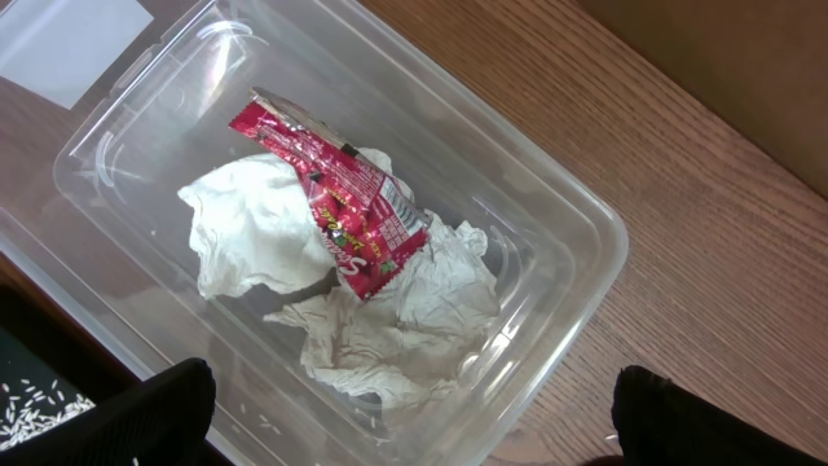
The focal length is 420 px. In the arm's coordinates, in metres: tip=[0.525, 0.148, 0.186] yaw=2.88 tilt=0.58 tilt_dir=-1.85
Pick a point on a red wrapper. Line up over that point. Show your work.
Red wrapper: at (371, 224)
Where the gripper would land: (409, 322)
Error right in the picture ~ -0.023 m
Error up in the picture ~ 0.058 m
Picture right, in the arm's axes = (cos(yaw), sin(yaw)) = (cos(2.88), sin(2.88)) = (-0.966, 0.259)
Picture up, in the arm's axes = (-sin(yaw), cos(yaw)) = (-0.259, -0.966)
Move = error right * picture right + error up * picture up = -0.023 * (-0.966, 0.259) + 0.058 * (-0.259, -0.966) = (0.007, -0.062) m
Target = tip + move = (0.525, 0.148) + (0.007, -0.062) = (0.532, 0.086) m
Distance to move = sqrt(0.007**2 + (-0.062)**2) = 0.062 m
Already lined up (within 0.02 m)? 0.062 >= 0.02, so no
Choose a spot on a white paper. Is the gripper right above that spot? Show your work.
White paper: at (65, 36)
Where the gripper would land: (409, 322)
Error right in the picture ~ -0.202 m
Error up in the picture ~ 0.162 m
Picture right, in the arm's axes = (cos(yaw), sin(yaw)) = (cos(2.88), sin(2.88)) = (-0.966, 0.259)
Picture up, in the arm's axes = (-sin(yaw), cos(yaw)) = (-0.259, -0.966)
Move = error right * picture right + error up * picture up = -0.202 * (-0.966, 0.259) + 0.162 * (-0.259, -0.966) = (0.153, -0.209) m
Target = tip + move = (0.525, 0.148) + (0.153, -0.209) = (0.678, -0.061) m
Distance to move = sqrt(0.153**2 + (-0.209)**2) = 0.259 m
Lined up (within 0.02 m)? 0.259 >= 0.02, so no
